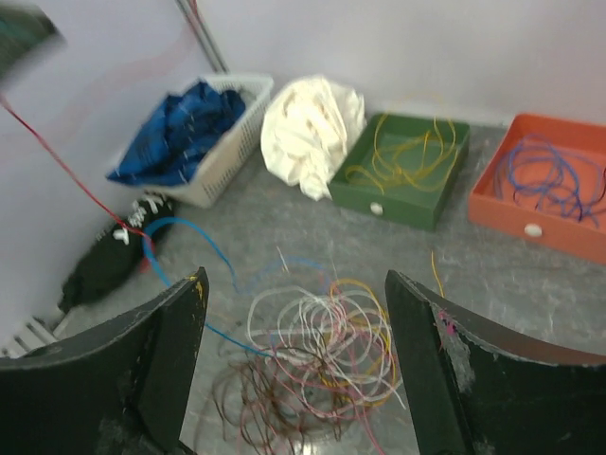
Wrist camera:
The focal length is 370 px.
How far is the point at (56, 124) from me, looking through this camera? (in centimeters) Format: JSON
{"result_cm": 71.0}
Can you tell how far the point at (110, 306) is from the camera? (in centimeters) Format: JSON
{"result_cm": 71.8}
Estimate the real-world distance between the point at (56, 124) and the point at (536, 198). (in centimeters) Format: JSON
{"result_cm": 86.5}
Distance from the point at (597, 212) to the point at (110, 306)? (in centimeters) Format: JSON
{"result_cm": 84.0}
